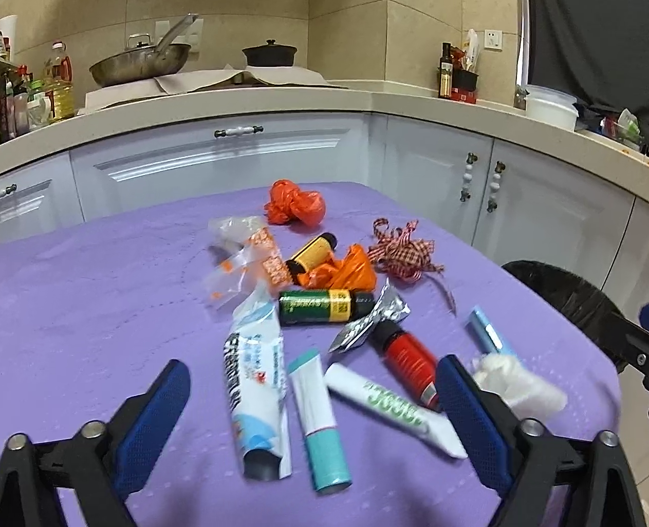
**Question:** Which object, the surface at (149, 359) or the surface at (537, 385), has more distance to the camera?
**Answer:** The surface at (149, 359)

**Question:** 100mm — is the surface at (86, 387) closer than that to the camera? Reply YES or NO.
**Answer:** NO

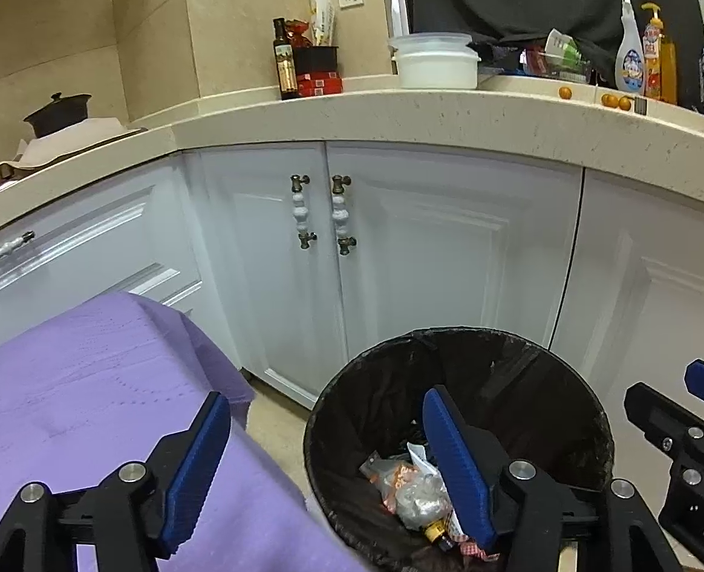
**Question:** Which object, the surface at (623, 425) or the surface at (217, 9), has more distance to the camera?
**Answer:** The surface at (217, 9)

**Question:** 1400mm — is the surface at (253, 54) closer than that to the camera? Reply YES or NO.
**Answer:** YES

